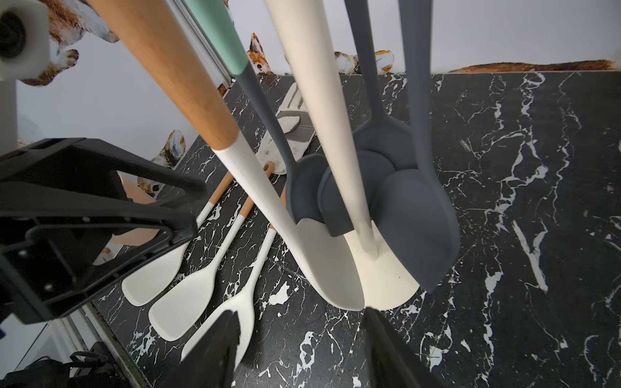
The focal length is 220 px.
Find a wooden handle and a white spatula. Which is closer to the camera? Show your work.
Wooden handle: pixel (141, 20), depth ≈ 5.4 cm
White spatula: pixel (175, 311), depth ≈ 37.1 cm
Comparison: 5.4 < 37.1
Answer: wooden handle
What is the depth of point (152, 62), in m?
0.061
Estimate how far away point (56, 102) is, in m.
0.464
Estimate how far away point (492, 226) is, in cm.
29.0
